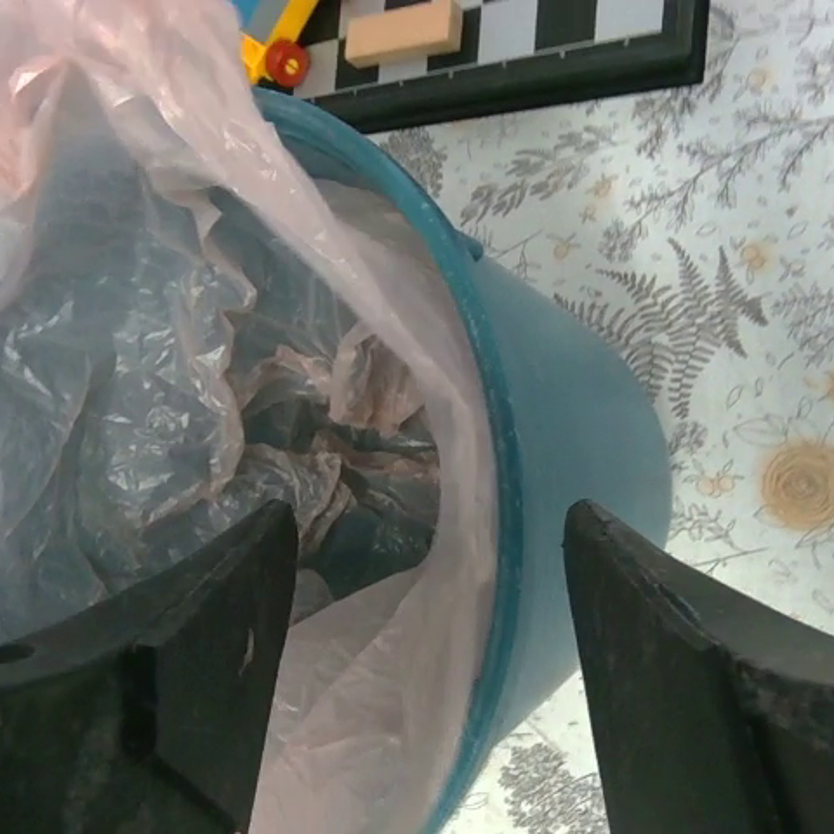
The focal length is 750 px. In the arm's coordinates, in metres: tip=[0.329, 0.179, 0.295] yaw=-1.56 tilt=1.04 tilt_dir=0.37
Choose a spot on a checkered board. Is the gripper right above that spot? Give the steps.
Checkered board: at (523, 54)
Where the gripper would land: (469, 514)
Offset right in the picture ≈ -0.089 m (measured in the arm's xy plane; from this camera angle, the point appears right of the landing spot)
Offset up in the picture ≈ 0.247 m
Picture right, in the arm's axes = (cos(yaw), sin(yaw)) = (cos(-1.56), sin(-1.56)) = (0.011, -1.000)
Picture up, in the arm's axes = (-sin(yaw), cos(yaw)) = (1.000, 0.011)
Move = offset right * picture right + offset up * picture up = -0.089 * (0.011, -1.000) + 0.247 * (1.000, 0.011) = (0.246, 0.092) m
Target = tip + move = (0.329, 0.179) + (0.246, 0.092) = (0.575, 0.271) m
Distance to move = sqrt(0.246^2 + 0.092^2) = 0.263 m
Lined up (within 0.02 m)? 0.263 >= 0.02, so no
